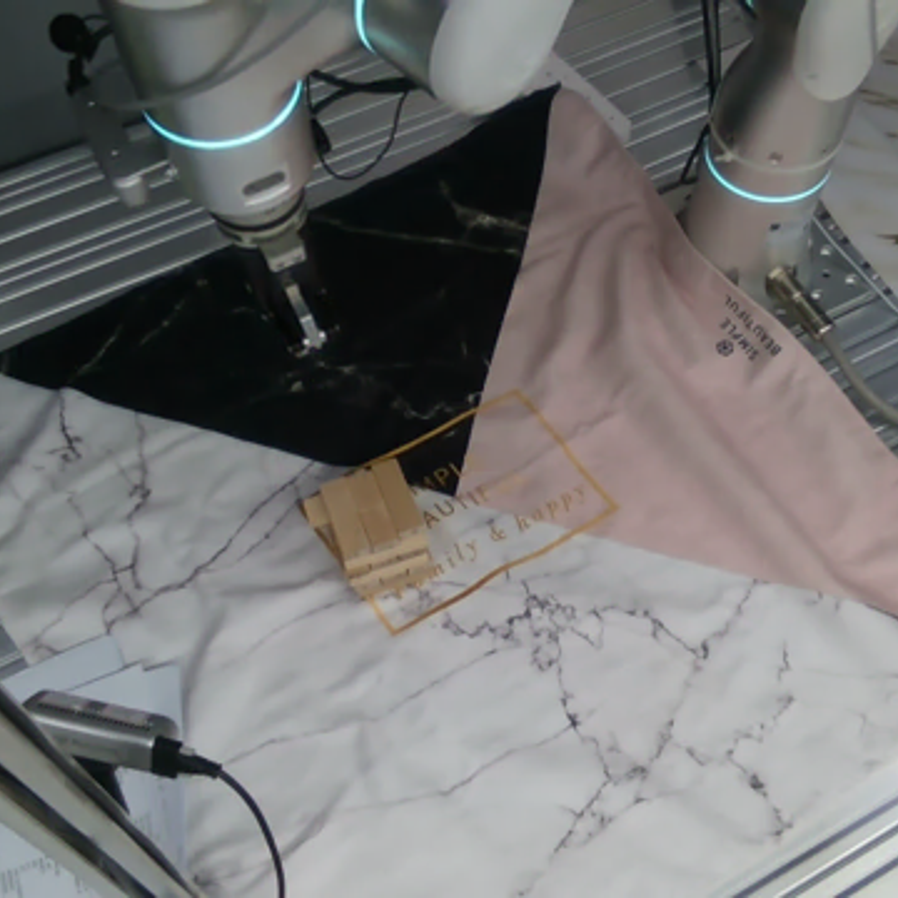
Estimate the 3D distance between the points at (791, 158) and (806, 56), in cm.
12.7
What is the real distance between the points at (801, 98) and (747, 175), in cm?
10.8
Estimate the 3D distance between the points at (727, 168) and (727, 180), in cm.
1.4
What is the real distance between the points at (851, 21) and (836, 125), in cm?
14.1
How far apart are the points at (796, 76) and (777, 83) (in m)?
0.023
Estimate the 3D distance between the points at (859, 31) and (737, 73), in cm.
12.7
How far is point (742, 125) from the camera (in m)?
1.051
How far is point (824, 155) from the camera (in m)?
1.074
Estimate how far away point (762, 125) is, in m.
1.035
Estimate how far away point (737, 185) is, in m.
1.106
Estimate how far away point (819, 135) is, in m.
1.040
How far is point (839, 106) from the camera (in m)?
1.018
